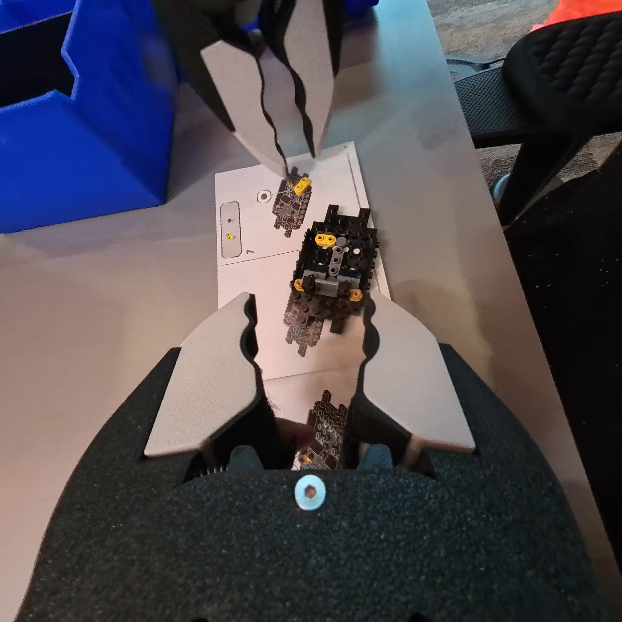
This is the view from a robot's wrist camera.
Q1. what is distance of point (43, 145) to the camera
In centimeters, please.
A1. around 17.2 cm

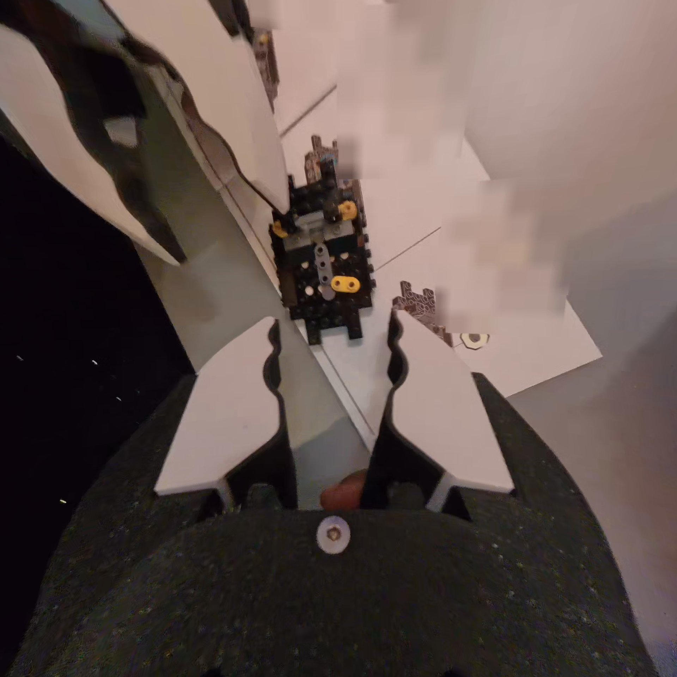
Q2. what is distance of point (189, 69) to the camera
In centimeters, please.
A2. around 9.4 cm

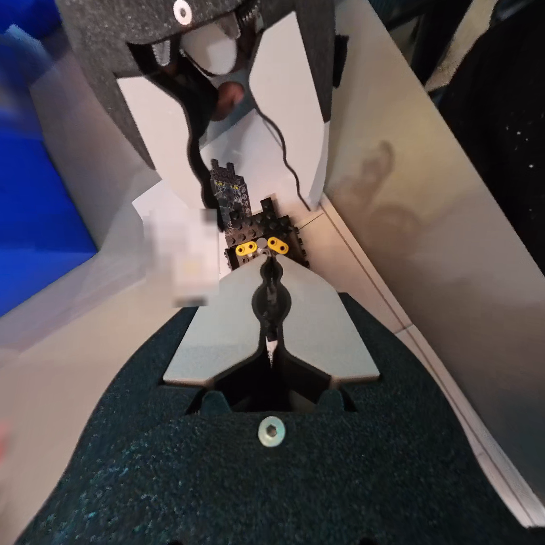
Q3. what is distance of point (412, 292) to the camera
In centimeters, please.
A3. around 15.6 cm

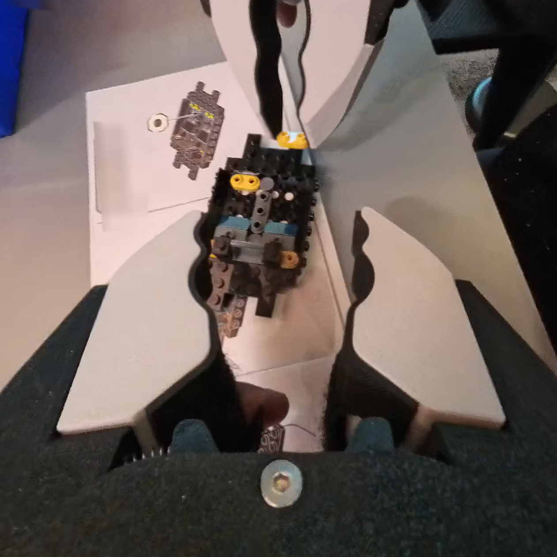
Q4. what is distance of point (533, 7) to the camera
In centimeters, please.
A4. around 22.9 cm

